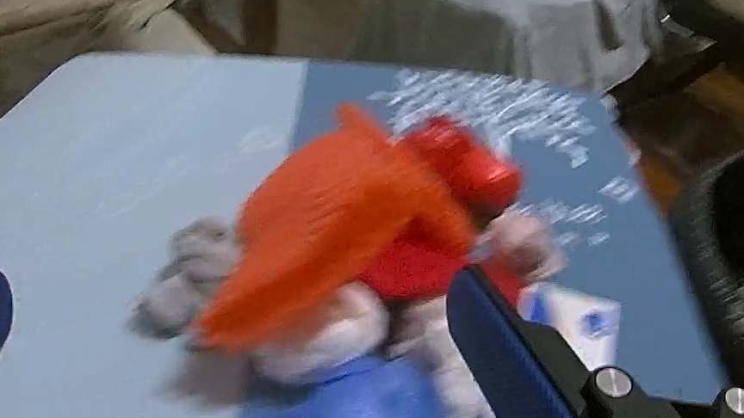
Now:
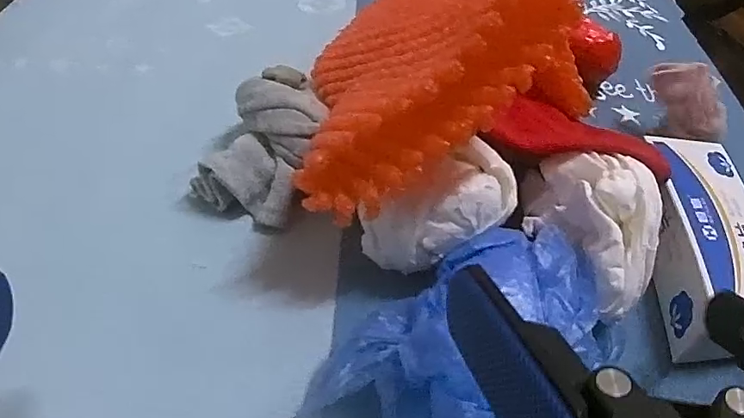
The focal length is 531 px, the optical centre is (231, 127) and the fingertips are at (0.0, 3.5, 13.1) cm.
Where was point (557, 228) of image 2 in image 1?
[411, 356]
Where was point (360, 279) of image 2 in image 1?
[257, 390]
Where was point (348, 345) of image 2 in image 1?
out of view
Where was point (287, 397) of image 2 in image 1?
out of view
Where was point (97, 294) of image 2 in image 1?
[59, 395]
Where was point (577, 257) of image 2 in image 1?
[423, 381]
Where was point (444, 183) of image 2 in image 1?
[320, 322]
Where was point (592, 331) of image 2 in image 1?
out of view
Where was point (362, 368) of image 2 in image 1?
out of view
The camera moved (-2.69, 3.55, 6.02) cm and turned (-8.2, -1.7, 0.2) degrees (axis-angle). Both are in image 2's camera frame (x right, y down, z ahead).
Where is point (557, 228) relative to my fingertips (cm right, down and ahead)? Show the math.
Same point in image 1: (411, 356)
Lens distortion: too large to triangulate
Depth by eye ≈ 14.9 cm
Right of the camera ≈ 10.8 cm
Down from the camera ≈ 3.3 cm
From the fingertips = (right, down, depth) − fingertips = (10.8, 3.3, 14.9) − (0.0, 3.5, 13.1) = (10.8, -0.2, 1.8) cm
Would the fingertips close on that exact spot? no
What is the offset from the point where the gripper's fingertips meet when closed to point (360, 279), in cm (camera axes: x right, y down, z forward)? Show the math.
Same point in image 1: (257, 390)
Lens distortion: noticeable, but triangulation still works here
Without the rotation = (257, 390) rotated by (8.2, 1.7, -0.2) degrees = (272, 301)
Shift in x = 272 − 360 = -88 px
Pixels from centre = 272 − 231 = 41 px
Depth = (focal length × move right − pixels from centre × move ahead) / shift = (531 × (-2.69) − 41 × 6.02) / (-88) = (-1428.39 − 246.82) / (-88) = -1675.21 / (-88) = 19.0 cm
Right of the camera ≈ 4.9 cm
Down from the camera ≈ 5.8 cm
From the fingertips = (right, down, depth) − fingertips = (4.9, 5.8, 19.0) − (0.0, 3.5, 13.1) = (4.9, 2.3, 5.9) cm
Would the fingertips close on that exact spot? no
